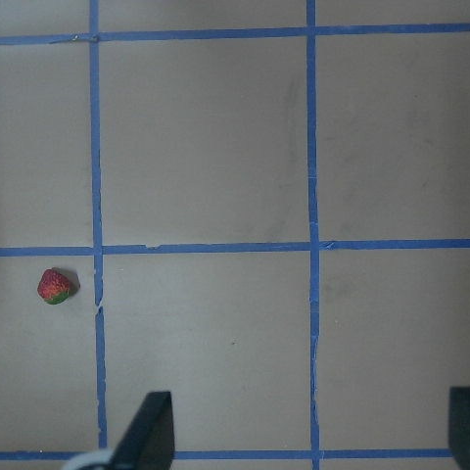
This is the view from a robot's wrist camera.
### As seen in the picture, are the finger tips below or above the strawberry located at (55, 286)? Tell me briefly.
In the picture, the finger tips are below the strawberry located at (55, 286).

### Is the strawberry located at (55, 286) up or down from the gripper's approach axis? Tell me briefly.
The gripper should go down.

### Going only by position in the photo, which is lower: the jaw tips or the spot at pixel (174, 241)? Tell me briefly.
In the photo, the jaw tips appear lower than the spot at pixel (174, 241).

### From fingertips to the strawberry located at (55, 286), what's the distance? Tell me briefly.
I estimate 408 mm.

